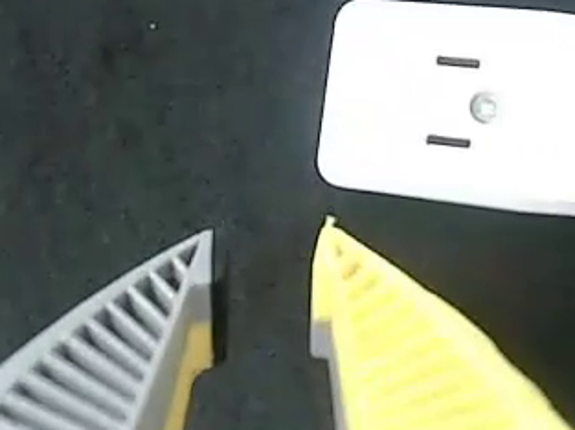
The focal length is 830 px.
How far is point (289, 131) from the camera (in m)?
0.150
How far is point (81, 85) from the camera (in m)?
0.163
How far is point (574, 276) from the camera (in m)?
0.133
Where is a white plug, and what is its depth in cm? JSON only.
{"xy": [542, 113], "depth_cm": 11.6}
